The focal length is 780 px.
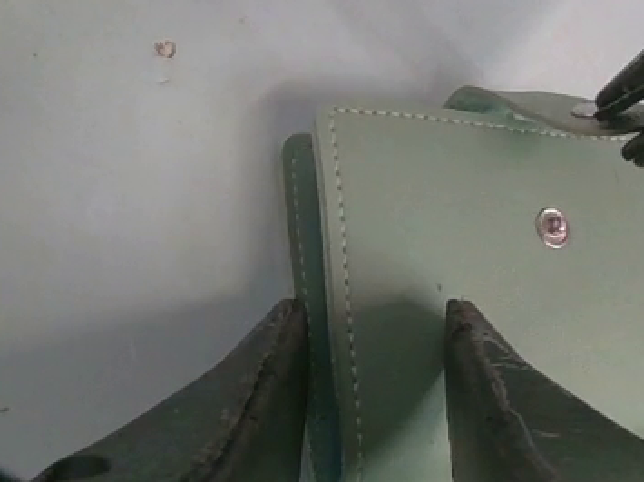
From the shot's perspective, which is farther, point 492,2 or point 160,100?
point 492,2

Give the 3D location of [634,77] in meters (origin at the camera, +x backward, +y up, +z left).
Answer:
(-0.134, 0.029, -0.056)

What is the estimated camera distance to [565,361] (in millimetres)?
157

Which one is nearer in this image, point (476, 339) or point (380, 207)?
point (476, 339)

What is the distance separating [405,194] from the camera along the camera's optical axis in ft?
0.498

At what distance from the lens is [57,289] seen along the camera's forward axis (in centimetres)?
14.0

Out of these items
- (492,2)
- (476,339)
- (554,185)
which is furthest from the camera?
(492,2)

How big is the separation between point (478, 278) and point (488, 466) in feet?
0.263

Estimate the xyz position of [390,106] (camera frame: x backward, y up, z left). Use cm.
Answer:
(-15.8, 2.8, -1.4)

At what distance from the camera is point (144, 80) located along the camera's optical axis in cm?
15.6

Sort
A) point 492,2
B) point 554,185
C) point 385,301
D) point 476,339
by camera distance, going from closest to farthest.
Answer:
point 476,339 < point 385,301 < point 554,185 < point 492,2

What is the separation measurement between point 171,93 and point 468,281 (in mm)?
70

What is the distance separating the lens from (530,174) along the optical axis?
0.536 ft

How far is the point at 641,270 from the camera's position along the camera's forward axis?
0.556 feet

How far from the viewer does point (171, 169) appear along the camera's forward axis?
154 mm

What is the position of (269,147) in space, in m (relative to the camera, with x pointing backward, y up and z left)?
(-0.164, 0.020, 0.011)

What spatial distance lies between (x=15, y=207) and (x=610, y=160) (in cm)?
12.5

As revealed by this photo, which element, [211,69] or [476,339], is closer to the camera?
[476,339]

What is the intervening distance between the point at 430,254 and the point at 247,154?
43mm

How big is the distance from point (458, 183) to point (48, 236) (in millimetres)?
78

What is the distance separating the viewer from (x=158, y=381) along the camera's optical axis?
0.144 m

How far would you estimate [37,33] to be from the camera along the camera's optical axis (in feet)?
0.489
